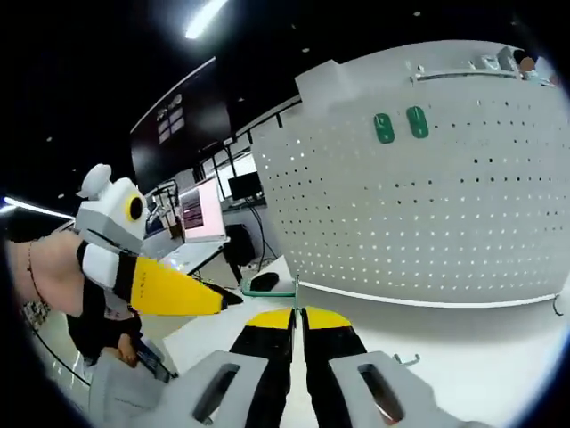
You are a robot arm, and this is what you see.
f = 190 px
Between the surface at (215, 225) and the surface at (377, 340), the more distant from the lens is the surface at (215, 225).
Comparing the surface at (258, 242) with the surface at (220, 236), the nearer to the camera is the surface at (220, 236).
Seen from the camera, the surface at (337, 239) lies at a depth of 35.0 cm.
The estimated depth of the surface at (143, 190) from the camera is 65.6 cm.
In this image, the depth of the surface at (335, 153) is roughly 28.9 cm.
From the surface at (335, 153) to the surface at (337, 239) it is 15.8 cm.
